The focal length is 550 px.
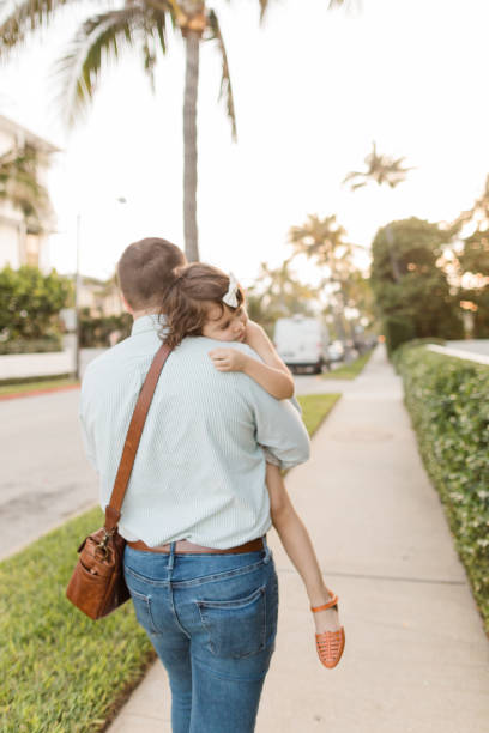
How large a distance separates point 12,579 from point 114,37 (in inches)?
262

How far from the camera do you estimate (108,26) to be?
23.4 ft

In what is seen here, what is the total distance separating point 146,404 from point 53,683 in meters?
2.02

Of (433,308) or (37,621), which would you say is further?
(433,308)

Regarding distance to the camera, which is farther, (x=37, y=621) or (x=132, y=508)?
(x=37, y=621)

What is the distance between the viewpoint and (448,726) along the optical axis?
2371mm

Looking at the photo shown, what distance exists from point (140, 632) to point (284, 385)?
2.32m

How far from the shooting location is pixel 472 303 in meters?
30.3

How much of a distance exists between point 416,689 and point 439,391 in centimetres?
296

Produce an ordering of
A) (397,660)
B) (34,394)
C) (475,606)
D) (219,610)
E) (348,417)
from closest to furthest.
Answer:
1. (219,610)
2. (397,660)
3. (475,606)
4. (348,417)
5. (34,394)

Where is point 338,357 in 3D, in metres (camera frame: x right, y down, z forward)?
(7.31, -0.70, 43.06)

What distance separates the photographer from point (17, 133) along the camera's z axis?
31.5 m

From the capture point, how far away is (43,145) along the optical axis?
32.5m

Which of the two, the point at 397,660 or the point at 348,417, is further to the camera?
the point at 348,417

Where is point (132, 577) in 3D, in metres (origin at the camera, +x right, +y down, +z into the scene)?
(-0.32, 0.60, 1.58)

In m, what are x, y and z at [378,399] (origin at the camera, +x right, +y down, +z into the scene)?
(3.42, 0.84, 14.18)

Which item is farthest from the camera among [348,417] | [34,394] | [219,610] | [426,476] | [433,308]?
[433,308]

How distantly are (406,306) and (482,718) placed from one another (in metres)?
30.0

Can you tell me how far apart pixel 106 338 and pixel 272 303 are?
22.9 m

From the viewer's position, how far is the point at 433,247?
1232 inches

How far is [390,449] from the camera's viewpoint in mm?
7973

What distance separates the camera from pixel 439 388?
5121 mm

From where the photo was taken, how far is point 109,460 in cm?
154
